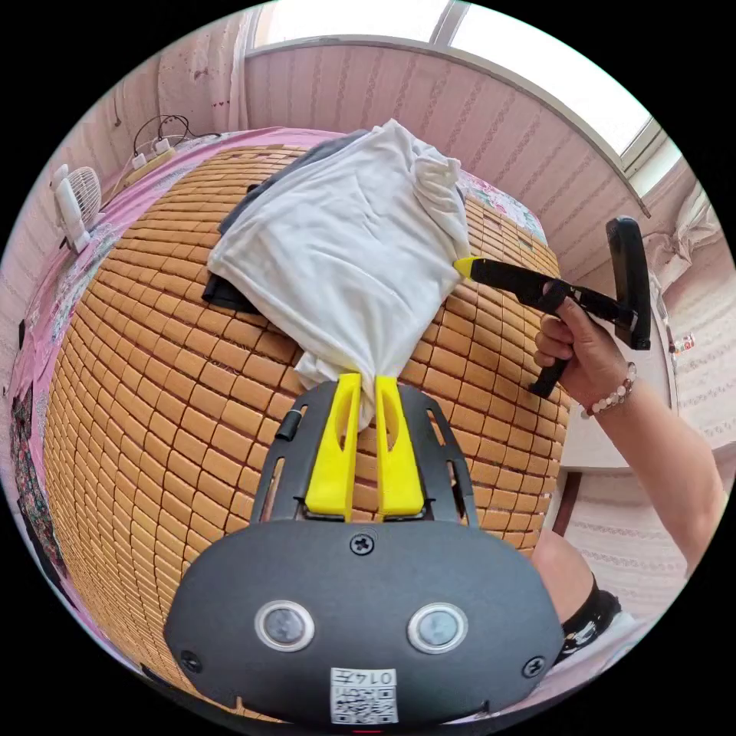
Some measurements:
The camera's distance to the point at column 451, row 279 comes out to 19.2 cm.
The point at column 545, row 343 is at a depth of 16.7 cm.
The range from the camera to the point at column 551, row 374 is 17.6 cm.
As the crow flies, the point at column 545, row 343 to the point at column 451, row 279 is 11.3 cm.
